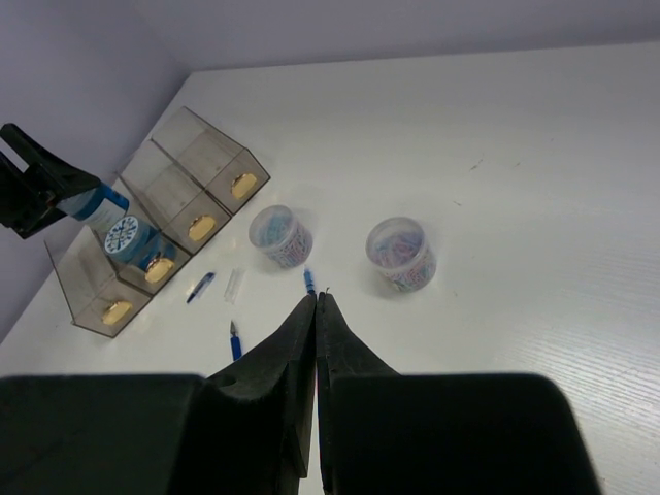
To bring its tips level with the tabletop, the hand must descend 25.3 centimetres.
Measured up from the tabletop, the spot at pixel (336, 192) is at 0.0 centimetres.
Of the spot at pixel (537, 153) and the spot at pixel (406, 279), the spot at pixel (406, 279) is higher.
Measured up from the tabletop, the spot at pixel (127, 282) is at 4.8 centimetres.
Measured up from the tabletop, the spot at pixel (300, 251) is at 1.5 centimetres.
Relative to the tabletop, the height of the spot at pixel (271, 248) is 4.5 centimetres.
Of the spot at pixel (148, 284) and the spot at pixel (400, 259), the spot at pixel (400, 259) is higher.
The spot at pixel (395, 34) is 3.0 centimetres above the tabletop.
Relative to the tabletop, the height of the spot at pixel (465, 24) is 3.4 centimetres.
